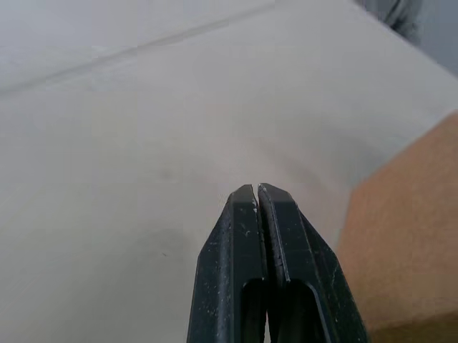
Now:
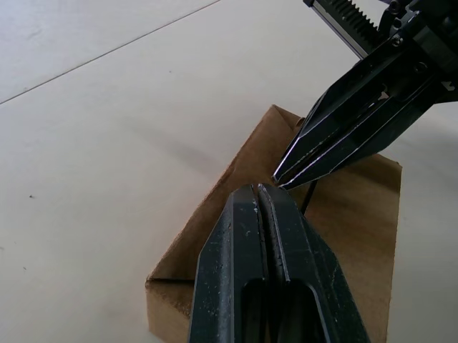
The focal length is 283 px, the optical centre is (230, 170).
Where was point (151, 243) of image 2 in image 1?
hidden
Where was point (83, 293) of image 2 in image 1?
hidden
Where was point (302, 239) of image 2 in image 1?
on the gripper
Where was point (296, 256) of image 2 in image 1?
on the gripper
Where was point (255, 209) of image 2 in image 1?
on the gripper
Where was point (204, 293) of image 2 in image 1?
on the gripper
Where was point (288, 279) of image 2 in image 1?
on the gripper
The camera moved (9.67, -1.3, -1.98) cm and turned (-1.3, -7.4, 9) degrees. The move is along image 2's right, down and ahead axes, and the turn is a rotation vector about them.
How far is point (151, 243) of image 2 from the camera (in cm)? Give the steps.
Same point in image 1: hidden, so can't triangulate
Depth ≈ 13.4 cm
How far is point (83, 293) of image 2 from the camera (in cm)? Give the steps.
Same point in image 1: hidden, so can't triangulate
Depth ≈ 11.4 cm
